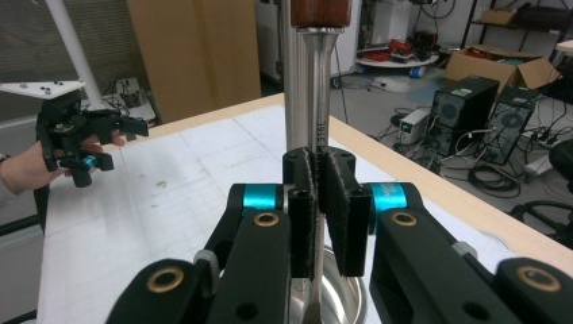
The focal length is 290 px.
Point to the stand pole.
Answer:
[291, 87]

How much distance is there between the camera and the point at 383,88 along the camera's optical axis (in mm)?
2623

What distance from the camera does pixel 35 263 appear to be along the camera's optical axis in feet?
3.862

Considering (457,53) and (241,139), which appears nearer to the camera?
(241,139)

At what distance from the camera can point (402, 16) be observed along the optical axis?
111.35 inches

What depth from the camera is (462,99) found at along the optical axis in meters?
1.491

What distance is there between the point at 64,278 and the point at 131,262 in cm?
7.9

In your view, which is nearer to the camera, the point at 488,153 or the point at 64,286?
the point at 64,286

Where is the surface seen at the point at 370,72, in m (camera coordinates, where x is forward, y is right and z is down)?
(3.007, 0.880, -0.930)

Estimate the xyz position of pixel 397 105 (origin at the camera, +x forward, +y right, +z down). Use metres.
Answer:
(2.303, 0.886, -0.447)

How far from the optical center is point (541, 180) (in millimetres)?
1503

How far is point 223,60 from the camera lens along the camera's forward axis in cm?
209.1

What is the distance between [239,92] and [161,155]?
1.751 m

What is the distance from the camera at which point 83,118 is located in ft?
1.366

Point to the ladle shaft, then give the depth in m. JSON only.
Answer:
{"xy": [320, 101], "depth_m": 0.107}

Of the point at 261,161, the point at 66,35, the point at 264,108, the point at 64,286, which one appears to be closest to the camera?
the point at 64,286

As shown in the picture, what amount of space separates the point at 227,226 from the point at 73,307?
0.362m

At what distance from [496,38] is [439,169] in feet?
6.298

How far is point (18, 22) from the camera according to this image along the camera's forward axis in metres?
2.166
